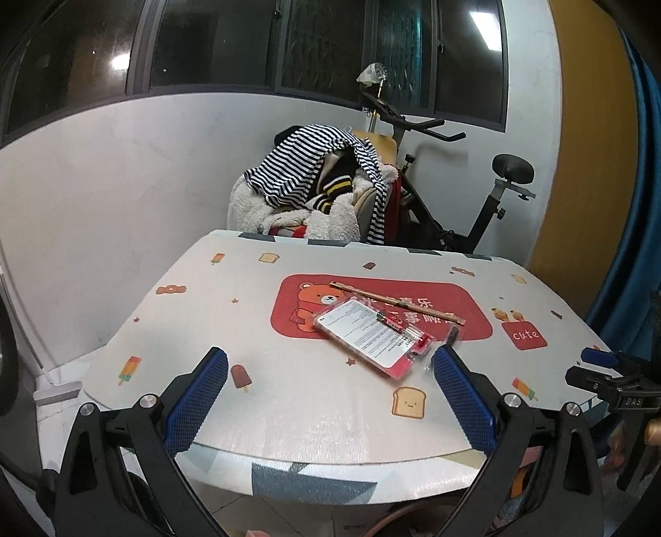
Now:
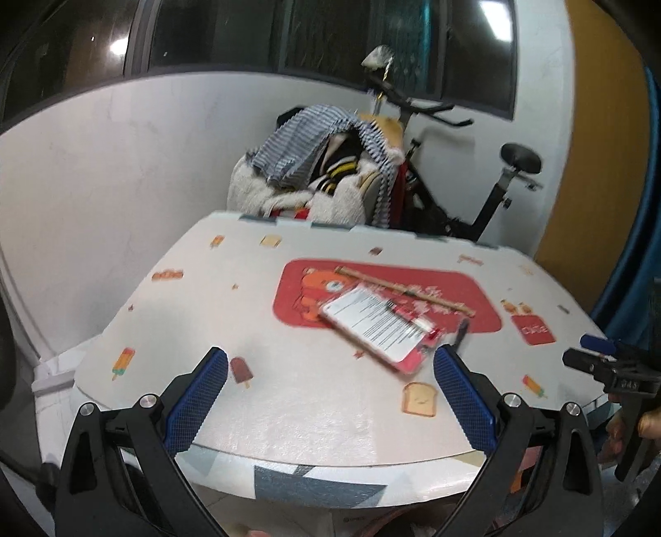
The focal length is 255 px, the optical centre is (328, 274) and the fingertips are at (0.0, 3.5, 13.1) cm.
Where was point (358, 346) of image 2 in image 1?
[351, 354]
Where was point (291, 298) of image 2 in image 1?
[288, 311]
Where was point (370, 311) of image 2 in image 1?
[362, 322]
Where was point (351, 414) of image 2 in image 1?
[343, 417]
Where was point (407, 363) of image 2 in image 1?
[397, 369]
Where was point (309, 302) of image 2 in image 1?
[305, 314]
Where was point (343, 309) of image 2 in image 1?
[336, 320]
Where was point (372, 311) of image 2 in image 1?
[363, 321]
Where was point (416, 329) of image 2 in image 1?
[405, 338]
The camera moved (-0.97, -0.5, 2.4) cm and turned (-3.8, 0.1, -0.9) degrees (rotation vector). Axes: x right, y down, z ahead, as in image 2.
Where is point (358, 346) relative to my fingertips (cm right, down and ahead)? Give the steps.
Match in image 1: (351, 354)
Lens distortion: too large to triangulate
Depth ≈ 30.8 cm
Right of the camera ≈ 3.8 cm
Down from the camera ≈ 9.0 cm
Offset = (right, down, depth) − fingertips = (3.8, 9.0, 30.8) − (0.0, 3.5, 13.1) = (3.8, 5.5, 17.7) cm
Between the fingers? no
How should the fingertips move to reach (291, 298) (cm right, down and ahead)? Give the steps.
Match in image 1: (288, 311)
Lens distortion: small
Without the rotation = (288, 311) rotated by (3.8, -0.1, 0.9) degrees = (287, 293)
Parallax in y = 293 − 298 = -5 px, too small to triangulate
Depth ≈ 37.5 cm
Right of the camera = (x − centre x) × depth ÷ focal length = (291 − 328) × 37.5 ÷ 255 = -5.4 cm
Down from the camera = (y − centre y) × depth ÷ focal length = (298 − 274) × 37.5 ÷ 255 = 3.5 cm
Offset = (right, down, depth) − fingertips = (-5.4, 3.5, 37.5) − (0.0, 3.5, 13.1) = (-5.4, 0.0, 24.4) cm
Between the fingers? no
